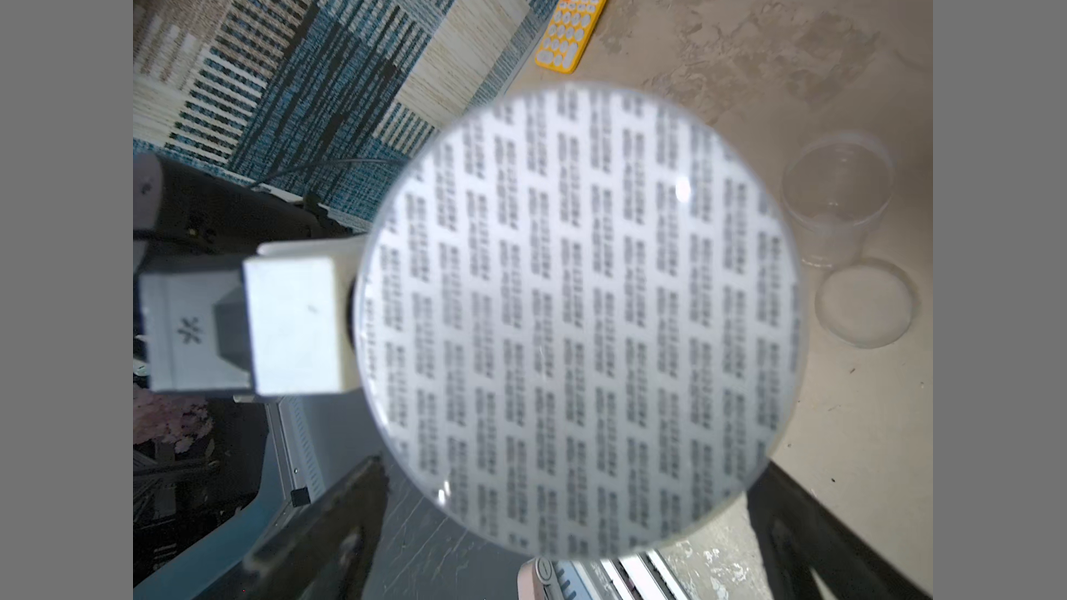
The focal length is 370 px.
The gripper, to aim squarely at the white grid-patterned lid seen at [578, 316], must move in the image up.
